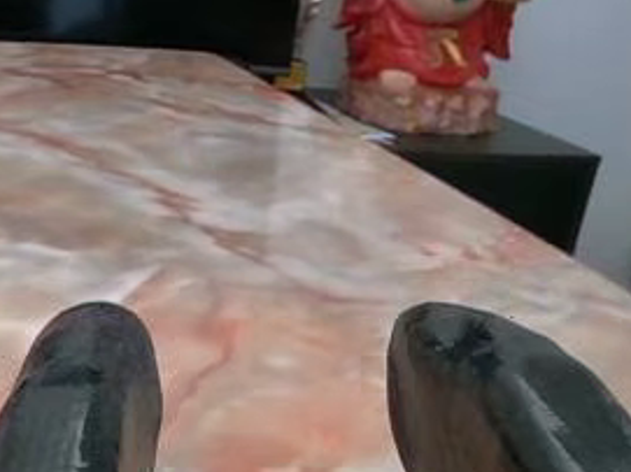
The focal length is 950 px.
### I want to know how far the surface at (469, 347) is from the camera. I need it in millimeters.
88 mm

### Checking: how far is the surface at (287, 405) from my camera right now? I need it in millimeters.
315 mm

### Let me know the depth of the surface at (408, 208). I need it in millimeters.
550 mm

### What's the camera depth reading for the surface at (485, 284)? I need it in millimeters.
451 mm

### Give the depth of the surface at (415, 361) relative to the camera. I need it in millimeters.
97 mm

